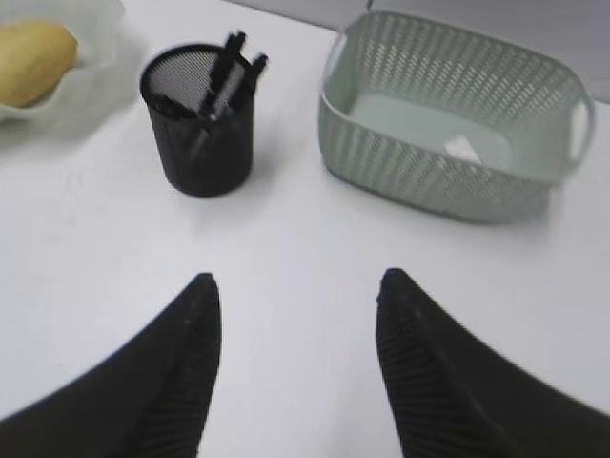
Depth-wise, along the approach, the mango lies in front of the fingers by 30.9 cm.
Measured at the fingertips, my distance to the pale grey-green basket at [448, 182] is 24.7 cm.
For the TCP to aim directly at the mango, the required in-plane correction is 21.4 cm to the left and 2.7 cm up.
